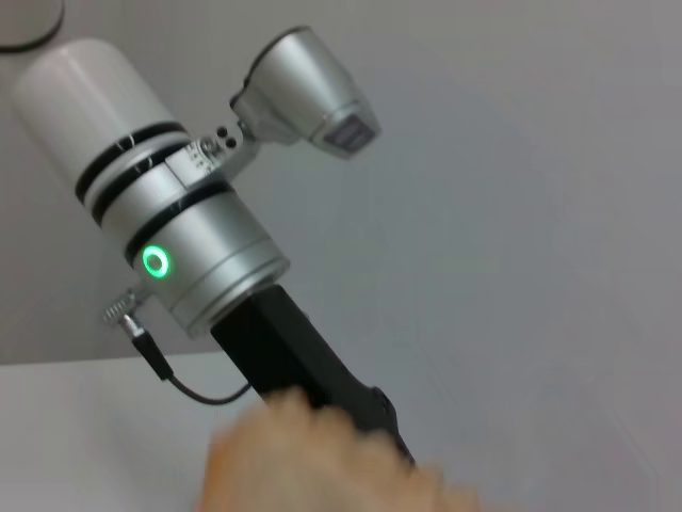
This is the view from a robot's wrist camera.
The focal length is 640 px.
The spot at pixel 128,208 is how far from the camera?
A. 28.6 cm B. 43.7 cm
A.
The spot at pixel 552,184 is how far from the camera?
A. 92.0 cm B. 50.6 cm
B.
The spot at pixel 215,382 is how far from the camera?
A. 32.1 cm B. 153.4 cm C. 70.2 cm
C.
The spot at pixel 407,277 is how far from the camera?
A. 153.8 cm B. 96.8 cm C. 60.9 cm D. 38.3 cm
C.
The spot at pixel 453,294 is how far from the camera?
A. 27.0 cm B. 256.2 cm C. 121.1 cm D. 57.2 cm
D.
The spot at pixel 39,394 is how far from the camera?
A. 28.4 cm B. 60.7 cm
B.
